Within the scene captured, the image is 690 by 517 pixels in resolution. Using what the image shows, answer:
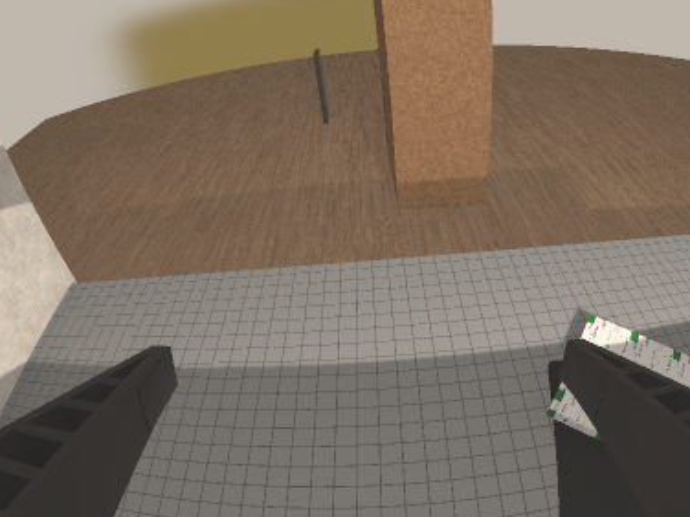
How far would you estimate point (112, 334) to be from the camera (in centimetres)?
51.7

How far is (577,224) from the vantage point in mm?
1608

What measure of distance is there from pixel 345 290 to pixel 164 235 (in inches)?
63.35

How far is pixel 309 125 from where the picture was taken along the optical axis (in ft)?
8.798

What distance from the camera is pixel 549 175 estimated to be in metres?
1.921

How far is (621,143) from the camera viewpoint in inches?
83.90

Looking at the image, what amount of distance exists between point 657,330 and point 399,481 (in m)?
0.353

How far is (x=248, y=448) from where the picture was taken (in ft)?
1.250

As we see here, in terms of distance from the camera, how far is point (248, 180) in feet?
7.194

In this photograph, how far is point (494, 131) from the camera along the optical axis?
7.709 feet

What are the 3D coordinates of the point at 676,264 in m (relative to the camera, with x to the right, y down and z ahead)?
(0.477, 0.009, 0.489)

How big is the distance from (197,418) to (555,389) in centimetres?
37.2

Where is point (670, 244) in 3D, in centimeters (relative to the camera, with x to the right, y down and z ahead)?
(49.6, -2.1, 52.1)

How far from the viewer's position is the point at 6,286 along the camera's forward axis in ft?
1.523

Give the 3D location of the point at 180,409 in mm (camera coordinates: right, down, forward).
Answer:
(-177, 164, 420)
